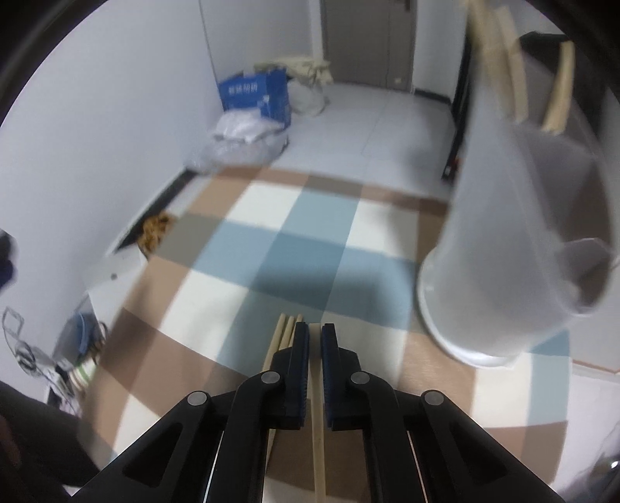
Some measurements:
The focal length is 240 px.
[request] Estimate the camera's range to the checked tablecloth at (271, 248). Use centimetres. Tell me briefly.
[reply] From the viewpoint of this photo, the checked tablecloth at (271, 248) is 20.7 centimetres away.
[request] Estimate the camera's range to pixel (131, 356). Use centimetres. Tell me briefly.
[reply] From the viewpoint of this photo, pixel (131, 356) is 15.2 centimetres away.
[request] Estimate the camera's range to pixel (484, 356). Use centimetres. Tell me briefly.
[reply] From the viewpoint of this photo, pixel (484, 356) is 12.8 centimetres away.
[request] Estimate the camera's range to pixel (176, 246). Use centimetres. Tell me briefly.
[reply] From the viewpoint of this photo, pixel (176, 246) is 21.4 centimetres away.
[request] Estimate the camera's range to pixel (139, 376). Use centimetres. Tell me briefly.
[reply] From the viewpoint of this photo, pixel (139, 376) is 14.3 centimetres away.
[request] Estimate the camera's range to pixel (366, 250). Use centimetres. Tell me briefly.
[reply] From the viewpoint of this photo, pixel (366, 250) is 20.2 centimetres away.
